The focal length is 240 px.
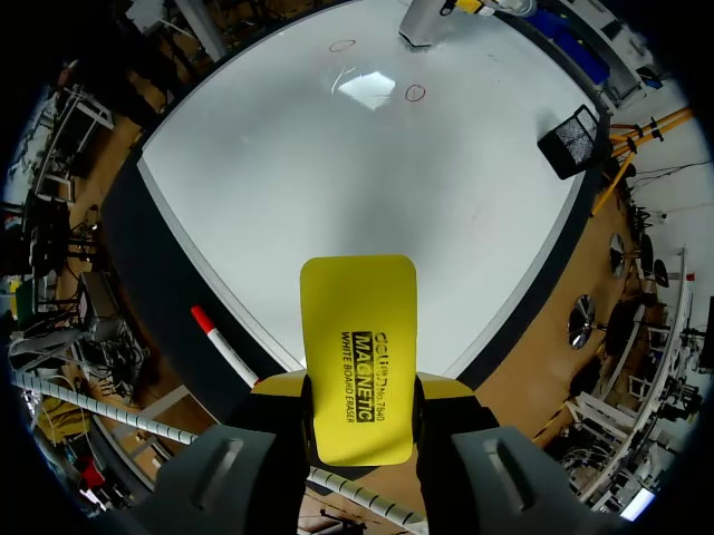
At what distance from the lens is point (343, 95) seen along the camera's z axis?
238 mm

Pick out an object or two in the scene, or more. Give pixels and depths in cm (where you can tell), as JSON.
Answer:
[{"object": "yellow eraser", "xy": [358, 358], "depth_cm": 9.2}, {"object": "probe", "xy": [431, 22]}]

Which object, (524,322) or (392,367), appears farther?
(524,322)

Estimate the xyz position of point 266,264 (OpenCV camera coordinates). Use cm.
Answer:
(-10.2, -0.9, 23.4)

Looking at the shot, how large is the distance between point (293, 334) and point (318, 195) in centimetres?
14.9

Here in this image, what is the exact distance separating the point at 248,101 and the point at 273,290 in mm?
265

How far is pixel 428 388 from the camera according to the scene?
3.39 inches

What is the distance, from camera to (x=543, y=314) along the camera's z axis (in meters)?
0.252

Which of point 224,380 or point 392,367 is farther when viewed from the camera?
point 224,380

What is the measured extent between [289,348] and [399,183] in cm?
21.3

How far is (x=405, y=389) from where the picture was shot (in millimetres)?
91

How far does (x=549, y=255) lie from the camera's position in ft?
0.810

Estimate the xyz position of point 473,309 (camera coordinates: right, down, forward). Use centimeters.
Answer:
(12.4, 4.1, 24.0)

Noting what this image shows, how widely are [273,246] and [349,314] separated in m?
0.171

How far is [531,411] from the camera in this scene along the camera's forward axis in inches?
10.05

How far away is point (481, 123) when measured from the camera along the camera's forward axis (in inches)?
9.50

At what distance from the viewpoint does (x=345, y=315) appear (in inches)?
3.71
